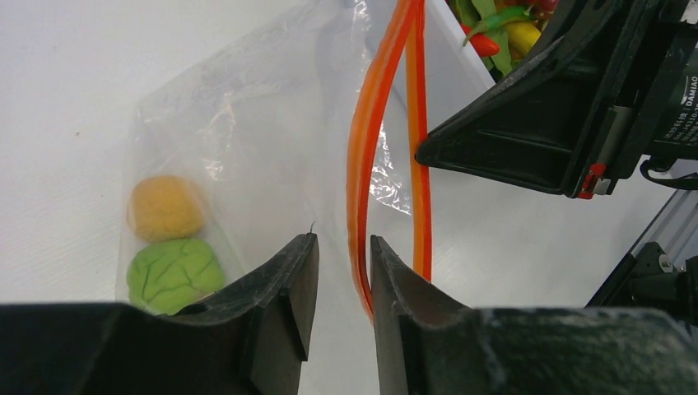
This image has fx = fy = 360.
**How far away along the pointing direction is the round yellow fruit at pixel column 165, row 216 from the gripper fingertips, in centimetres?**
Around 9.9 centimetres to go.

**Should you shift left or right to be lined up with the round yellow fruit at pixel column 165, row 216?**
It's left for the round yellow fruit at pixel column 165, row 216.

